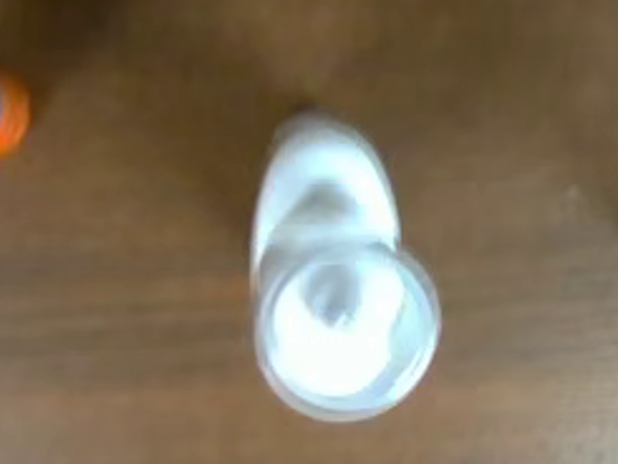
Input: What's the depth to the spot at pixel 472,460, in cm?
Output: 29.2
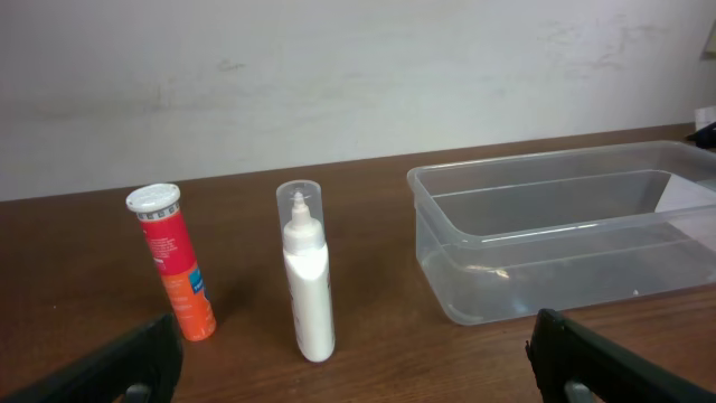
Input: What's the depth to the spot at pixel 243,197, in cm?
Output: 54.2
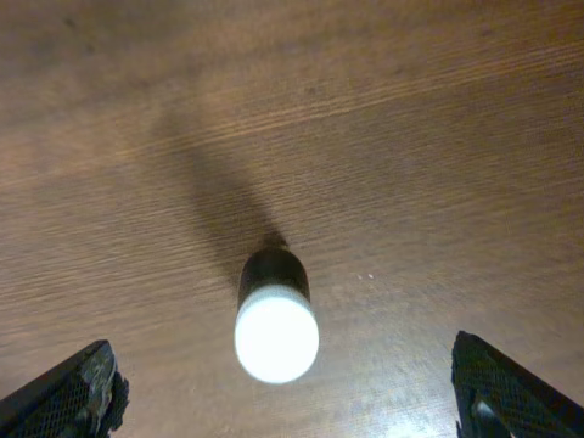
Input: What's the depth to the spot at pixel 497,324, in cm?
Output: 26.3
